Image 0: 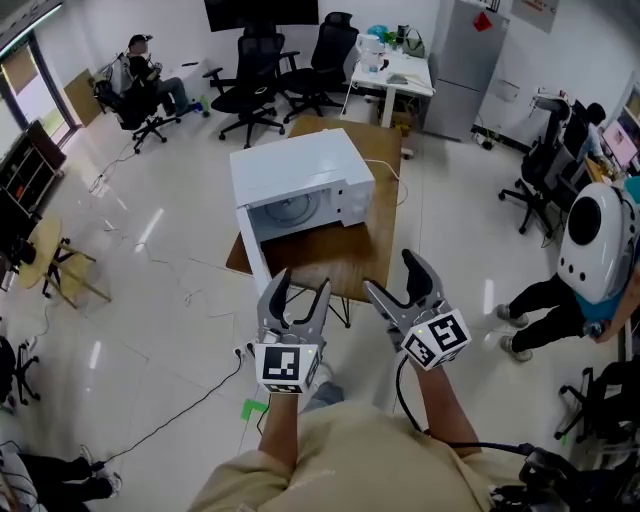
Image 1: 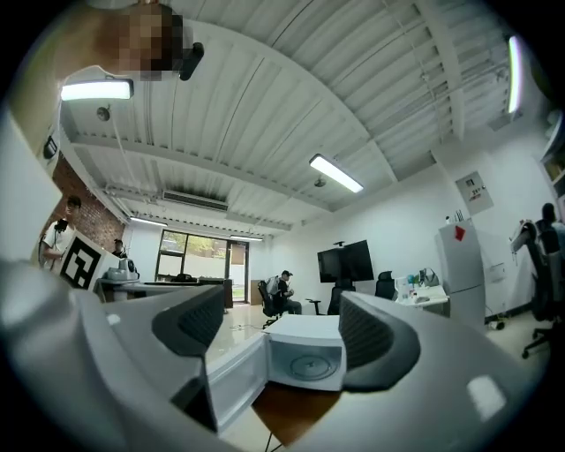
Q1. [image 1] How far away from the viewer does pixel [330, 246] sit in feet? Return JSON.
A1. {"answer_ft": 11.0}

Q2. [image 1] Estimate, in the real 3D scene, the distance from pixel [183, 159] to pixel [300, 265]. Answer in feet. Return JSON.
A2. {"answer_ft": 12.9}

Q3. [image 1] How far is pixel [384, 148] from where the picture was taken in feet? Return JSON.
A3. {"answer_ft": 6.0}

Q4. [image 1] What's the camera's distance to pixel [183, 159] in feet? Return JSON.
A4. {"answer_ft": 6.0}

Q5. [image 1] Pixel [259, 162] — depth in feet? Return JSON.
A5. {"answer_ft": 7.5}

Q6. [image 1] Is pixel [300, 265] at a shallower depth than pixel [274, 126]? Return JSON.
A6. {"answer": false}

